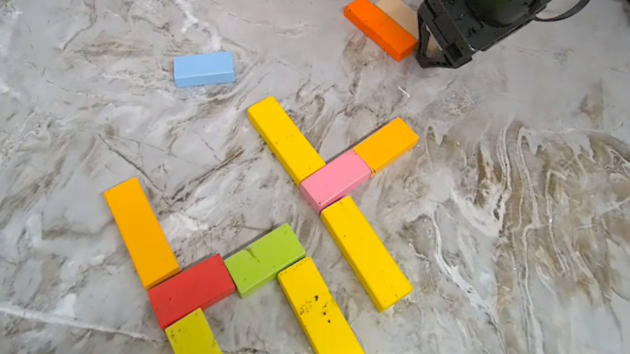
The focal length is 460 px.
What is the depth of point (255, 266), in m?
0.36
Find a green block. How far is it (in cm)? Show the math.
Location: (272, 253)
Opposite edges: (233, 279), (297, 241)
Span in the image = √((297 − 233)² + (279 − 241)²) = 74 px
True span ≈ 5.7 cm
Depth = focal length × true span / span in the image = 460 × 5.7 / 74 = 35.4 cm
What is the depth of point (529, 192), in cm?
42.1
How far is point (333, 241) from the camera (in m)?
0.39
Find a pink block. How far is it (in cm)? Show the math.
Location: (345, 173)
Opposite edges: (306, 200), (364, 161)
Span in the image = √((364 − 306)² + (200 − 161)²) = 70 px
True span ≈ 6.3 cm
Depth = focal length × true span / span in the image = 460 × 6.3 / 70 = 41.4 cm
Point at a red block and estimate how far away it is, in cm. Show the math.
Location: (201, 287)
Opposite edges: (154, 309), (228, 272)
Span in the image = √((228 − 154)² + (309 − 272)²) = 83 px
True span ≈ 5.9 cm
Depth = focal length × true span / span in the image = 460 × 5.9 / 83 = 32.7 cm
